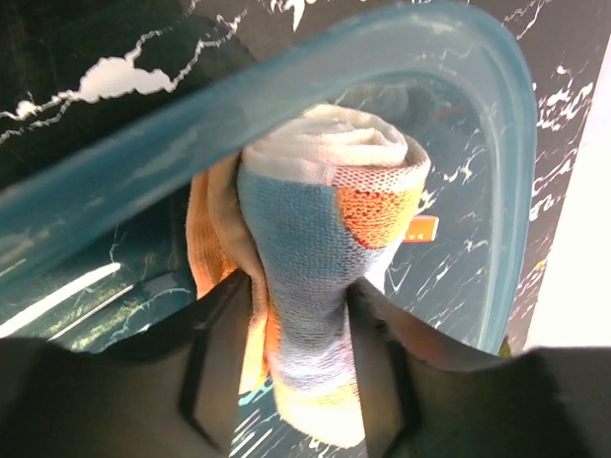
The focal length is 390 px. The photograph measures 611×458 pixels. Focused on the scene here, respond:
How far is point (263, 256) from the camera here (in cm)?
13.7

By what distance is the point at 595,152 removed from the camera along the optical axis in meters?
0.41

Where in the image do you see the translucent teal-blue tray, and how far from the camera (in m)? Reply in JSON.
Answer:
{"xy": [283, 80], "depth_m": 0.150}

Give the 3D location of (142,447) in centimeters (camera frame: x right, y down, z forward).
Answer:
(-2.6, 3.5, 6.0)

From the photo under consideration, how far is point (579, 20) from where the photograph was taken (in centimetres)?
29.4

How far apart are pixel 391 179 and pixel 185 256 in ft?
0.29

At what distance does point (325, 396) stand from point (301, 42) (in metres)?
0.14

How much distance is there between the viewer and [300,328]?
14.3cm

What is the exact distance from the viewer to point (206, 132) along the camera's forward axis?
0.13 metres

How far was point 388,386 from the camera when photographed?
0.08m

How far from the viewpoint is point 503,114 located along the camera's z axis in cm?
28.1

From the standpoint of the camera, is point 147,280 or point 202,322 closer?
point 202,322

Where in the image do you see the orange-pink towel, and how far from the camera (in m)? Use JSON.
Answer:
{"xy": [322, 218], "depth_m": 0.121}

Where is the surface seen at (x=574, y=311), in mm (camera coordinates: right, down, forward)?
(379, 116, 536)

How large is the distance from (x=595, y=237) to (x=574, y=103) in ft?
0.62

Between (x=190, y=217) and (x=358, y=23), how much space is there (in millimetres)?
109

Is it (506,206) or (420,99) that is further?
(506,206)

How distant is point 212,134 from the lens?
0.440 feet

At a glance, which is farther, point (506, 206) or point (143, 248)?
point (506, 206)
